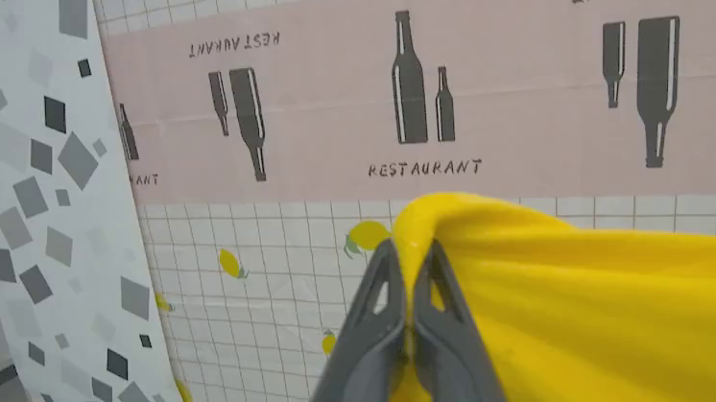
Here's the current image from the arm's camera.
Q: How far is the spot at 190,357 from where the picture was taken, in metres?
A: 0.980 m
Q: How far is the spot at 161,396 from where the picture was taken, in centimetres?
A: 103.6 cm
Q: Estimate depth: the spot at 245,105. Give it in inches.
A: 31.4 in
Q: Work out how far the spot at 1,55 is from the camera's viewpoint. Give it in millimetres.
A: 960 mm
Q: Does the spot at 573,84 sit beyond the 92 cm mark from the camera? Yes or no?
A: no
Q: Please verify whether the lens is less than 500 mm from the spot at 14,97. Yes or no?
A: no
